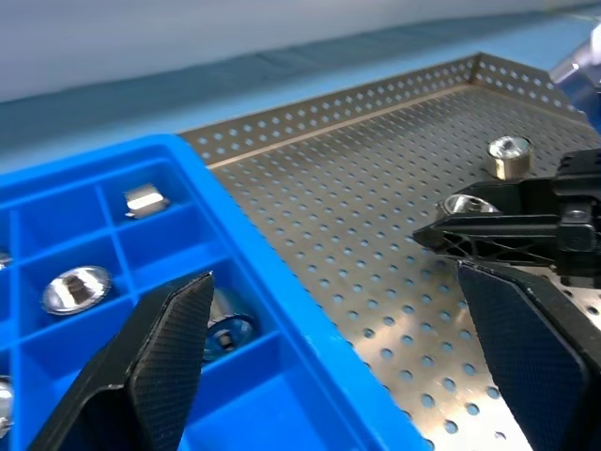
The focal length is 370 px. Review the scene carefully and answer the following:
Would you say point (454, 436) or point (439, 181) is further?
point (439, 181)

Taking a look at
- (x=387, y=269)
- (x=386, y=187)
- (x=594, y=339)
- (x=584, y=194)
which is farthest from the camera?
(x=386, y=187)

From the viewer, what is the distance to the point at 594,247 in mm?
172

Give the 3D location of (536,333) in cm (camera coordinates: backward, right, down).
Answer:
(-7.1, 4.6, 2.0)

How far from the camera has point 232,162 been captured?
15.33 inches

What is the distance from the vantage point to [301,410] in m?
0.191

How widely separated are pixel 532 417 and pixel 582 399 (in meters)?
0.016

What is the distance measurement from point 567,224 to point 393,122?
298 millimetres

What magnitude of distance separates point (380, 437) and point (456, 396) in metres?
0.101

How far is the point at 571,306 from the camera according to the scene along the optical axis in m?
0.071

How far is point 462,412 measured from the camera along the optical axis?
194mm

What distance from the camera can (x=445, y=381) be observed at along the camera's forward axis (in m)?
0.206

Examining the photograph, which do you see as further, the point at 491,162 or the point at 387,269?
the point at 491,162

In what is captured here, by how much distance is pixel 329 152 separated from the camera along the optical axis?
0.396 m

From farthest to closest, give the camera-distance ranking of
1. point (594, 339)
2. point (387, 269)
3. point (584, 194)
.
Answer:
point (387, 269) → point (584, 194) → point (594, 339)

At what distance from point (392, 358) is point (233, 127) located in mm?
291

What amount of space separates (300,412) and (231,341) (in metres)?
0.052

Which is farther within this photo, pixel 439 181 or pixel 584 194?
pixel 439 181

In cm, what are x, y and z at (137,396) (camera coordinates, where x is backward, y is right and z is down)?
(-6.2, -2.7, 2.8)

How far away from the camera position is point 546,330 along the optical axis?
6.8cm

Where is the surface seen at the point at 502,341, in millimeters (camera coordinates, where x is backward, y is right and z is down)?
(-83, 47, 25)

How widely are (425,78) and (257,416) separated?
0.475 meters

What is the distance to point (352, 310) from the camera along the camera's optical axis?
245 mm
